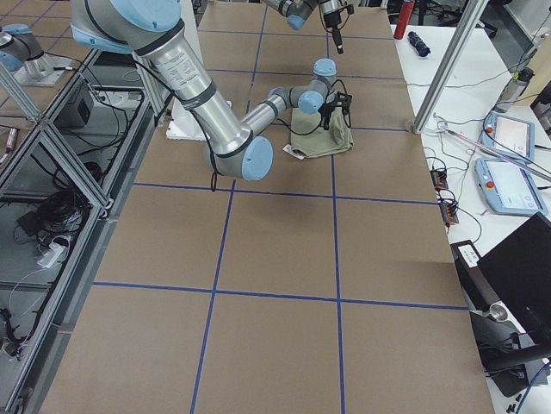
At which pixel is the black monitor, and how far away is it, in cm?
(518, 269), 86.7 cm
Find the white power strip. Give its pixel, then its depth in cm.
(54, 251), 184.9 cm
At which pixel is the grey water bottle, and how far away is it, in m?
(512, 90), 1.572 m
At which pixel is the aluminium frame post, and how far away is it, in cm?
(470, 15), 102.1 cm
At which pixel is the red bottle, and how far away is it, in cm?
(404, 18), 199.5 cm
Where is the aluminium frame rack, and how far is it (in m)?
(67, 170), 1.757 m
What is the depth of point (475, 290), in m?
1.079
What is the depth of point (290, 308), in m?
0.994
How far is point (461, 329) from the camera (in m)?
0.958
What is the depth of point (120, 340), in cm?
93.8
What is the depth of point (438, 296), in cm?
101.4
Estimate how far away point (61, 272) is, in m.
1.807
